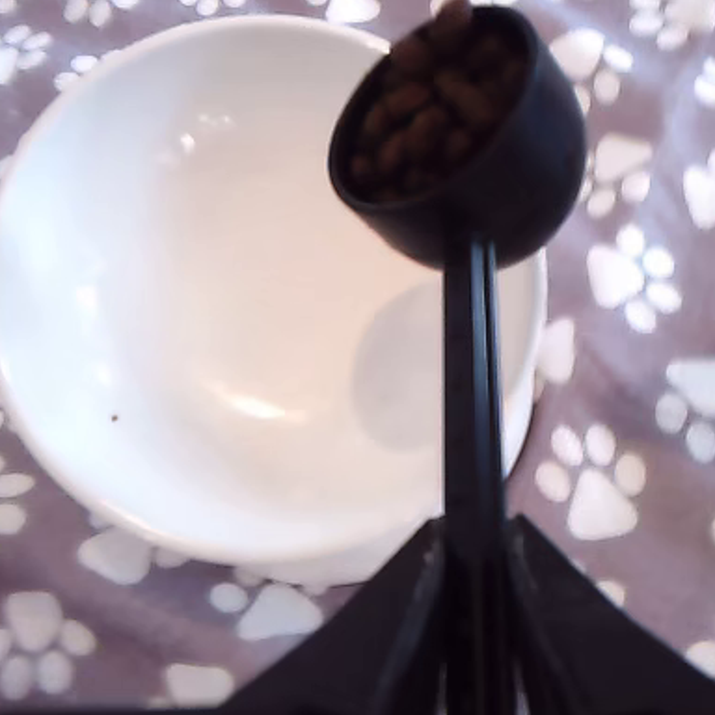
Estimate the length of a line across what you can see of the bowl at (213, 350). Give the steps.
Actual span ≈ 12.9 cm
Edges: (209, 21), (209, 559)
Span in pixels = 559 - 21 = 538 px
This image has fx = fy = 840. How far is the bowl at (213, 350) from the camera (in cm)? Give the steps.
Depth = focal length × actual span / span in pixels = 840 × 12.9 / 538 = 20.1 cm
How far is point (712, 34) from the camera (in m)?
0.30
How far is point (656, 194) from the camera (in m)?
0.28
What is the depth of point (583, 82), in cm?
29.6
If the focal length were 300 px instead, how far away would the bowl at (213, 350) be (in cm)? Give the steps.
Depth = focal length × actual span / span in pixels = 300 × 12.9 / 538 = 7.2 cm
